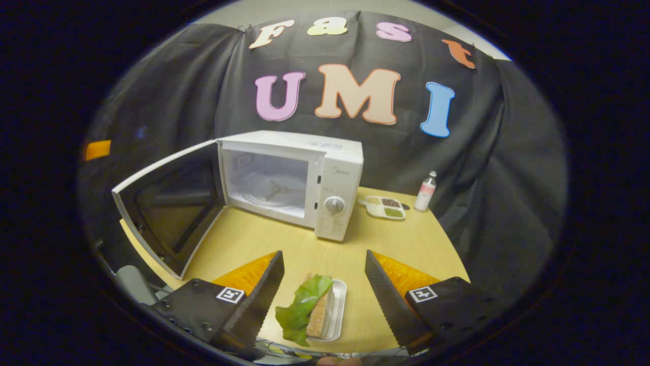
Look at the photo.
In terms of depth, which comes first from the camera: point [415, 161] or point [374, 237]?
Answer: Point [374, 237].
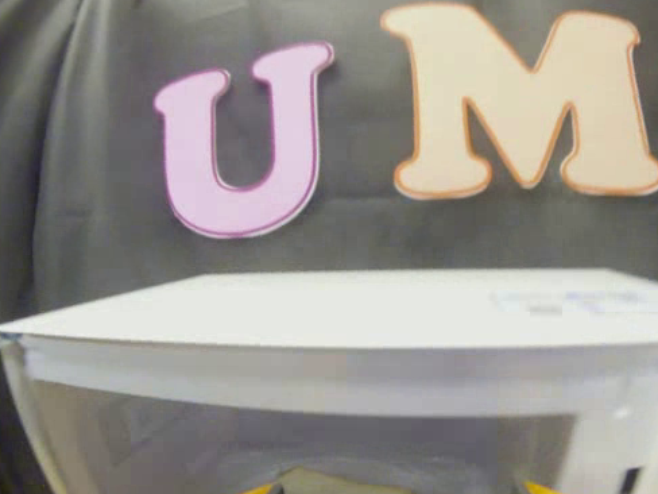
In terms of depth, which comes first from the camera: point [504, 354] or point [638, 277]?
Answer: Point [504, 354].
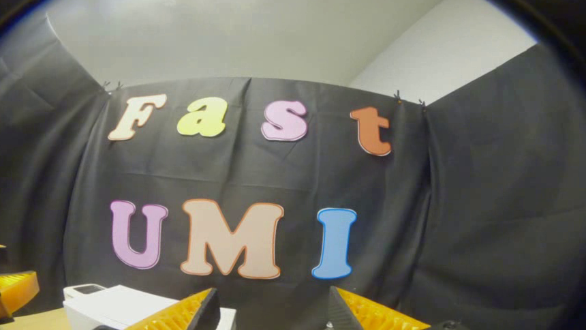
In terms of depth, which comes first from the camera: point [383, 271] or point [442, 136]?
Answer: Point [383, 271].
